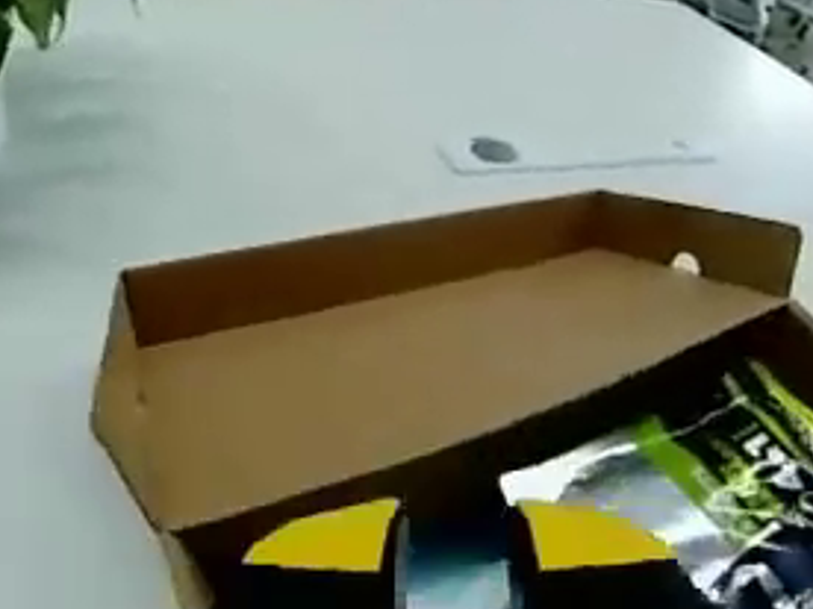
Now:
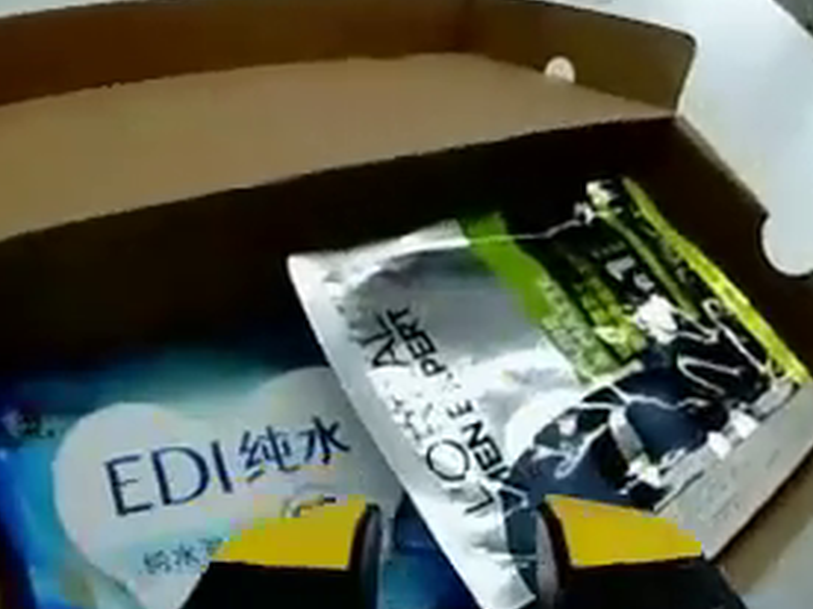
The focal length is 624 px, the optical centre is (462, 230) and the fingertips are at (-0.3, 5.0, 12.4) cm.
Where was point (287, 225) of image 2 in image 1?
[494, 449]
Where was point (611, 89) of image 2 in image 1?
[731, 280]
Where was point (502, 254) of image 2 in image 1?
[663, 451]
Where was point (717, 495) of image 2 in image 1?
out of view
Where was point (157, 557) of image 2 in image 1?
out of view
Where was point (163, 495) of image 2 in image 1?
out of view
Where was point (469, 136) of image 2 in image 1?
[633, 364]
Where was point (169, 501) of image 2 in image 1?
out of view
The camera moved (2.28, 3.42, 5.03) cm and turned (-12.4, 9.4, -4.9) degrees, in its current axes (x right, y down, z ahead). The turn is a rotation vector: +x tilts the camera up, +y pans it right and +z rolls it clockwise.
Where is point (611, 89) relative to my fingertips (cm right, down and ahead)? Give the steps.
Same point in image 1: (731, 280)
Lens distortion: too large to triangulate
Estimated depth ≈ 29.0 cm
Right of the camera ≈ 7.2 cm
Down from the camera ≈ -6.8 cm
Offset = (right, down, depth) − fingertips = (7.2, -6.8, 29.0) − (-0.3, 5.0, 12.4) = (7.5, -11.8, 16.6) cm
Would the fingertips close on that exact spot? no
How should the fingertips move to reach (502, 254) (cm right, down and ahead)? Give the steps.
Same point in image 1: (663, 451)
Lens distortion: too large to triangulate
Estimated depth ≈ 21.1 cm
Right of the camera = (x − centre x) × depth / focal length = (502 − 462) × 21.1 / 624 = 1.4 cm
Down from the camera = (y − centre y) × depth / focal length = (254 − 230) × 21.1 / 624 = 0.8 cm
Offset = (right, down, depth) − fingertips = (1.4, 0.8, 21.1) − (-0.3, 5.0, 12.4) = (1.7, -4.2, 8.7) cm
Would the fingertips close on that exact spot? no
